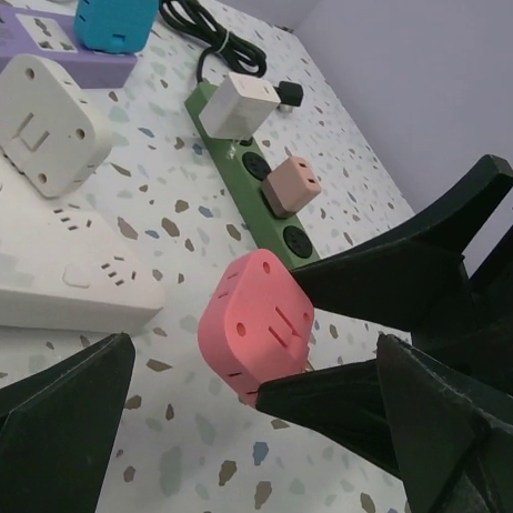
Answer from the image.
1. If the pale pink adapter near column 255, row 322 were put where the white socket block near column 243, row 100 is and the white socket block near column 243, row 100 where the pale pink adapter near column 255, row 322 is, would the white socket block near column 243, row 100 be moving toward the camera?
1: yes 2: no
1: yes
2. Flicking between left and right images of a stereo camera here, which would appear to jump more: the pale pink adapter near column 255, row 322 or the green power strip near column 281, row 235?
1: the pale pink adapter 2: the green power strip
1: the pale pink adapter
